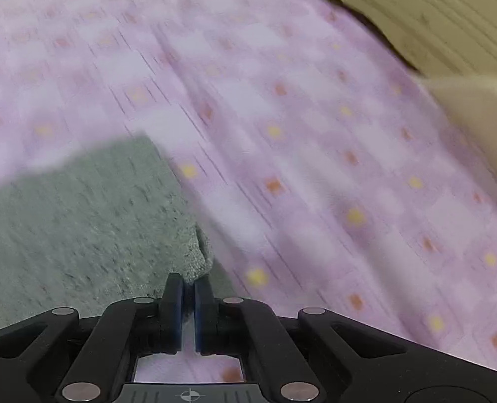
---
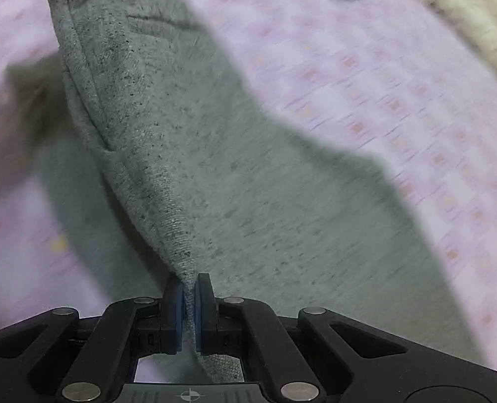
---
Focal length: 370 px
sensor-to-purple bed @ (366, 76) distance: 0.40 m
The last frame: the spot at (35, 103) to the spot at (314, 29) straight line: 0.33 m
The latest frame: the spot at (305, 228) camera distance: 0.24 m
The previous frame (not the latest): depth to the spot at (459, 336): 0.20 m
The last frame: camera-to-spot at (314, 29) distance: 0.42 m
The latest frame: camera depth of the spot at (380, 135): 0.35 m
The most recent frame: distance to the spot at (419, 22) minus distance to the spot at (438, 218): 0.24 m
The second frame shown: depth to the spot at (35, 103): 0.25 m
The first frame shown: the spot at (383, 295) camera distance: 0.22 m
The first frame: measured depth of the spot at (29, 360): 0.06 m
